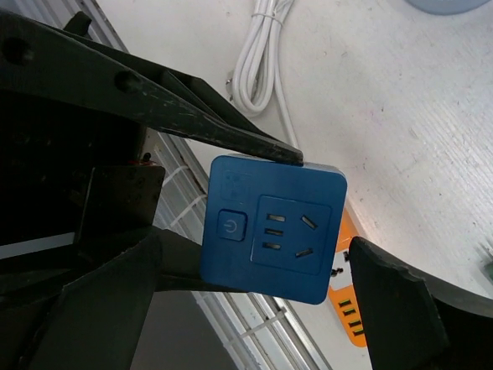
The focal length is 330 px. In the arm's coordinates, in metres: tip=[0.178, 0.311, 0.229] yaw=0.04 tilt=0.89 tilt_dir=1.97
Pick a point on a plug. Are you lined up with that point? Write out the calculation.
Plug: pixel (272, 216)
Where the gripper would land if it went straight down: (254, 242)
Gap right in the picture: about 0.010 m
Gap up in the picture: about 0.013 m
Picture right, in the arm's axes = (cos(yaw), sin(yaw)) = (cos(0.04), sin(0.04)) = (0.999, 0.040)
Picture up, in the arm's axes = (-sin(yaw), cos(yaw)) = (-0.040, 0.999)
Move = gap right * picture right + gap up * picture up = 0.010 * (0.999, 0.040) + 0.013 * (-0.040, 0.999) = (0.009, 0.013) m
New position = tip + move = (0.178, 0.311) + (0.009, 0.013) = (0.187, 0.324) m
Distance to move = sqrt(0.009^2 + 0.013^2) = 0.016 m
Lined up (within 0.02 m)? 0.016 < 0.02, so yes
